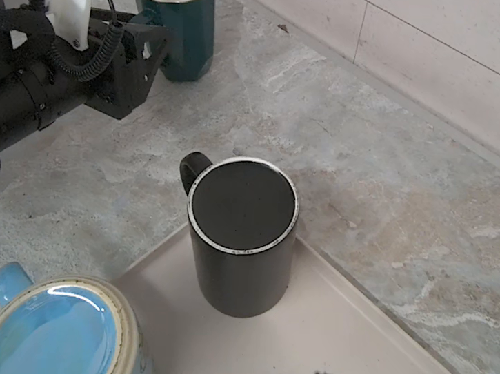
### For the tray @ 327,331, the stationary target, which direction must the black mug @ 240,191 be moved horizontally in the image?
right

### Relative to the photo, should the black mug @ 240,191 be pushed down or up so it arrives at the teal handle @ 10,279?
down

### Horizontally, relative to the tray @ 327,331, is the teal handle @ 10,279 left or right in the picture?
left

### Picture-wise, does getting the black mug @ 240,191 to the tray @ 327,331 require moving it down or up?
down

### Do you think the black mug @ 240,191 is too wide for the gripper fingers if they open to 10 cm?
no

